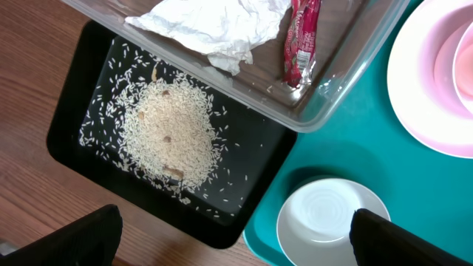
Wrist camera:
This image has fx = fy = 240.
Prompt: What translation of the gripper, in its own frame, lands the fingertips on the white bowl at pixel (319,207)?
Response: Right by 103 mm, down by 149 mm, forward by 160 mm.

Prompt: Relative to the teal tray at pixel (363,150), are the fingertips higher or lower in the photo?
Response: Lower.

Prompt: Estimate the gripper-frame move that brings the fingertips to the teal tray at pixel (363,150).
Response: Right by 152 mm, down by 76 mm, forward by 180 mm.

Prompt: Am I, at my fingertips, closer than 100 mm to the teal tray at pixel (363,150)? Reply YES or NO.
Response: NO.

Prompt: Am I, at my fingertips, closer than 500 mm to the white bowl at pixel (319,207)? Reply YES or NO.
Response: YES.

